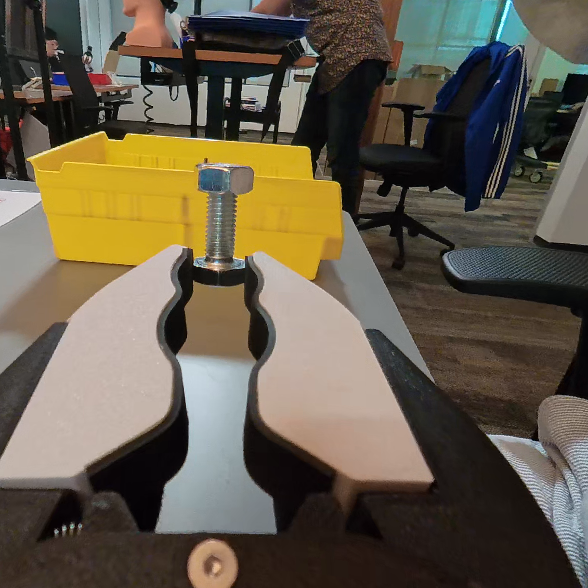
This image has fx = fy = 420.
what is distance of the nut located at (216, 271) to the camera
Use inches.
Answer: Close to 4.9 inches.
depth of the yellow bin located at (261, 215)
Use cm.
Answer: Depth: 37.6 centimetres.
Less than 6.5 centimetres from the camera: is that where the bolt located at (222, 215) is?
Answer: no
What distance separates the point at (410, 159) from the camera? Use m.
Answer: 2.288 metres or so.
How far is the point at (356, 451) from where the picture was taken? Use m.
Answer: Close to 0.071 metres.
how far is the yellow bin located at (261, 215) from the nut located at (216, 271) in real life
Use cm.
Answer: Just about 25.9 centimetres.
